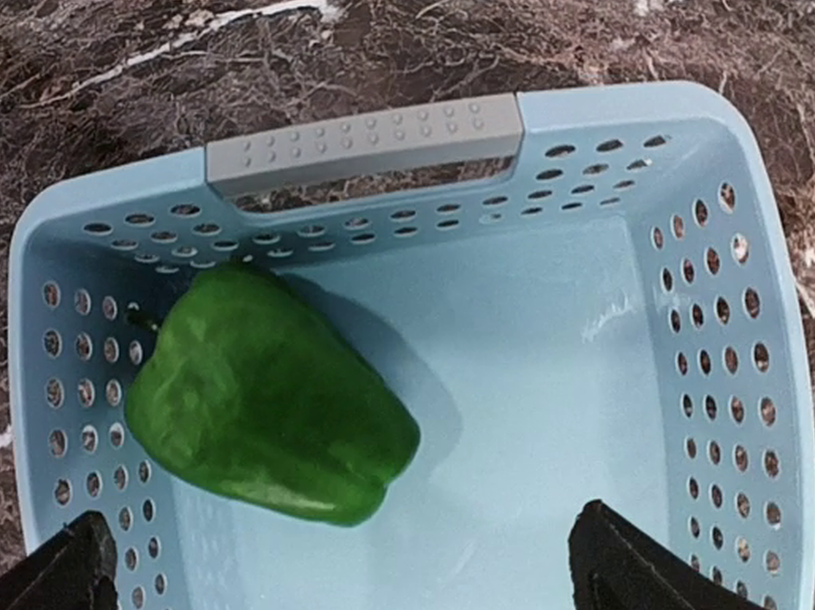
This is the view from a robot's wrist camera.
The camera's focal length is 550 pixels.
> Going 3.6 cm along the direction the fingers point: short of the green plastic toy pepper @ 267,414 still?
yes
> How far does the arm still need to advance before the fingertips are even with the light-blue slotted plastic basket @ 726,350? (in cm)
4.6 cm.
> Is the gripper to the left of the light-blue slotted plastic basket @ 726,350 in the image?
yes
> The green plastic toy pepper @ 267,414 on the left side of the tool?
yes
